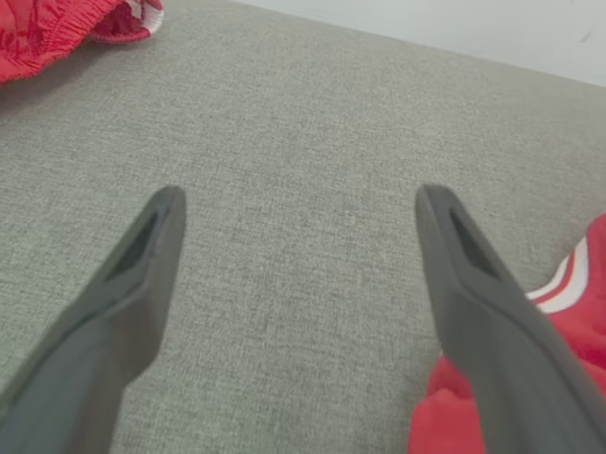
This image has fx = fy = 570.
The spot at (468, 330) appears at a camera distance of 8.5 centimetres.
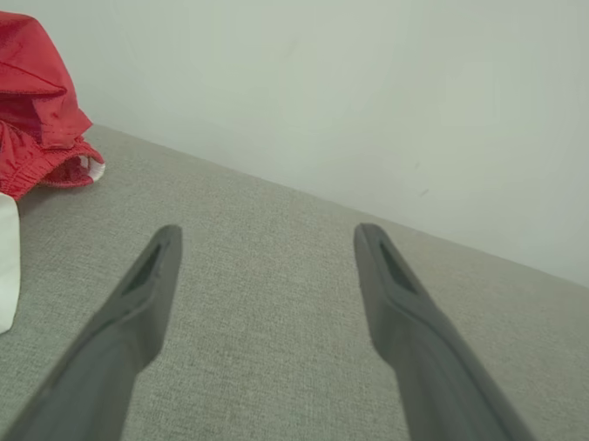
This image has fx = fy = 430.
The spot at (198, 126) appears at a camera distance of 62.3 centimetres.
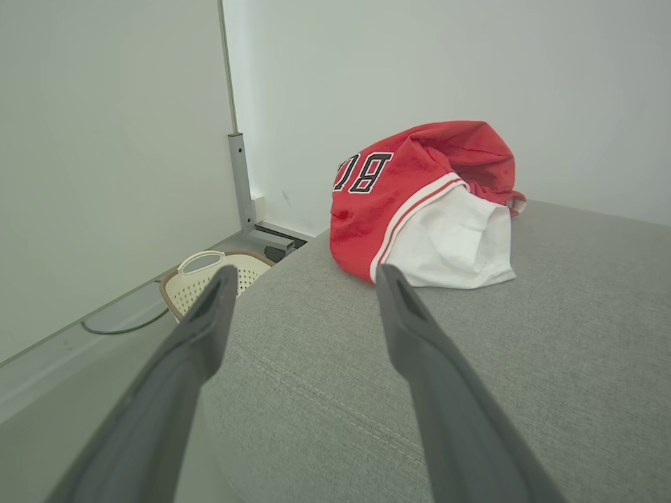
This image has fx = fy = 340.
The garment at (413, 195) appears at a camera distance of 36.2 centimetres.
